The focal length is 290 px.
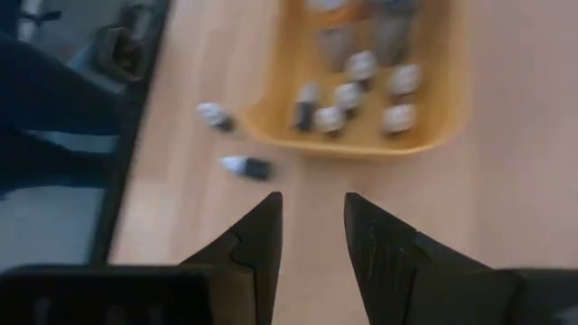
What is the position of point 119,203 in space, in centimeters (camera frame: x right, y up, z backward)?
(-18.2, -4.5, -31.4)

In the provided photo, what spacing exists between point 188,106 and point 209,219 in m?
0.126

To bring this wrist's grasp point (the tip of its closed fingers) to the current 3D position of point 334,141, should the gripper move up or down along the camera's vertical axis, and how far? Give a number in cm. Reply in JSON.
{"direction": "up", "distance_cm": 3.7}

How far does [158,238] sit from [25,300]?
0.927 ft

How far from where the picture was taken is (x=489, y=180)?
0.753 ft

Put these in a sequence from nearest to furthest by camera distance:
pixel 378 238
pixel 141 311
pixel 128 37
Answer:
pixel 141 311 < pixel 378 238 < pixel 128 37

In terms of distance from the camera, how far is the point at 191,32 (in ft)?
1.122

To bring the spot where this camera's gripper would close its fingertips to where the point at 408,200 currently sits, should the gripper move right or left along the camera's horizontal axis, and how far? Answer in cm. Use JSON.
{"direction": "right", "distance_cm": 8.8}

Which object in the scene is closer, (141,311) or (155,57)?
(141,311)

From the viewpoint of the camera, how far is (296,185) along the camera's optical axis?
0.268 meters

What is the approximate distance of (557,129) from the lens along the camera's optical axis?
0.225 m

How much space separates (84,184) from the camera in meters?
0.366

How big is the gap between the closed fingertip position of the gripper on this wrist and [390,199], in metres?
0.156

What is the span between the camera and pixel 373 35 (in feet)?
0.785

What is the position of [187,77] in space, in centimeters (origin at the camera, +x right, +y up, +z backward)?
(-11.4, 9.6, -32.8)

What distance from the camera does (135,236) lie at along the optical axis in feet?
0.984

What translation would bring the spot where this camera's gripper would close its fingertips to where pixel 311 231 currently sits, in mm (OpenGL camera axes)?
(9, -42, -146)

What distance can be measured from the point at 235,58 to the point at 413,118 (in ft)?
0.634

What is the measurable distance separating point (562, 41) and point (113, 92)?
438mm

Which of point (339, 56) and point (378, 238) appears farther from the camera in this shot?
point (339, 56)

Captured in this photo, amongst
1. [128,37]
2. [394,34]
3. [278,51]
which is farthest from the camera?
[128,37]

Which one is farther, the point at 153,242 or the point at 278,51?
the point at 153,242

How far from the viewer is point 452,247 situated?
8.89 inches

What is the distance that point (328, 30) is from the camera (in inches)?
8.60

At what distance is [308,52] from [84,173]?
31.2 cm

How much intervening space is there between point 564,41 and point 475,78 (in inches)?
2.79

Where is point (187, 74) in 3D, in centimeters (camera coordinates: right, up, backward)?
(-11.4, 9.9, -32.9)
